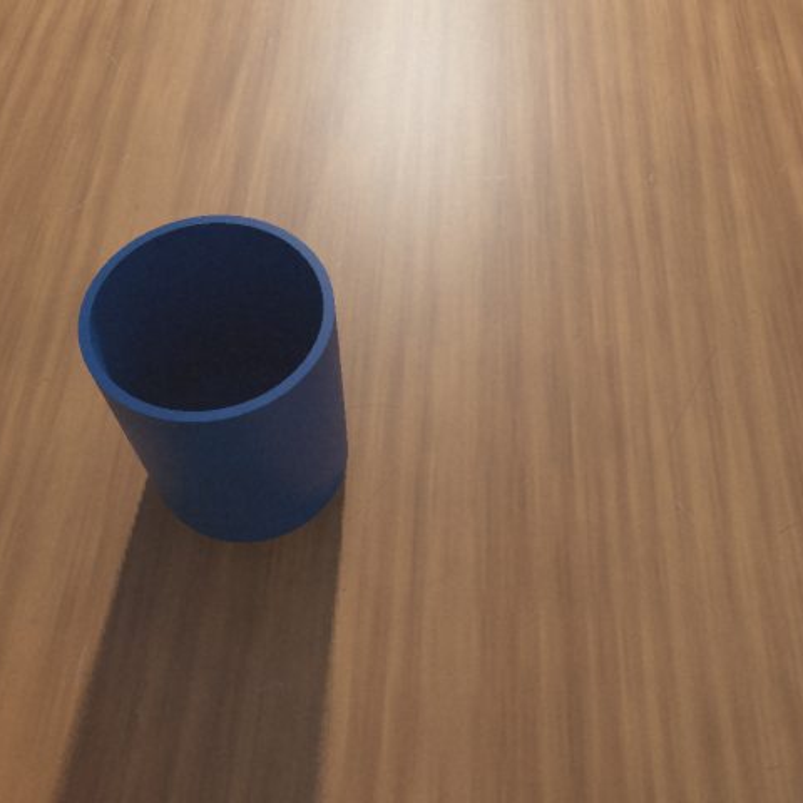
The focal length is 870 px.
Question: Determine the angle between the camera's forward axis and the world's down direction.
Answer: 30°

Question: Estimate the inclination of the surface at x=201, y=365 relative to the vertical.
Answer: 0°

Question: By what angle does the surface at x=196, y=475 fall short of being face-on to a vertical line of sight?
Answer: 90°

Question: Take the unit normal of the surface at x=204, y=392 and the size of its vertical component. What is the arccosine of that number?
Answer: 1°

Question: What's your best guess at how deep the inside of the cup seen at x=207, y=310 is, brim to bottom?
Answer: 0.078m

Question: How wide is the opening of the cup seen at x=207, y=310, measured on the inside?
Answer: 0.065m

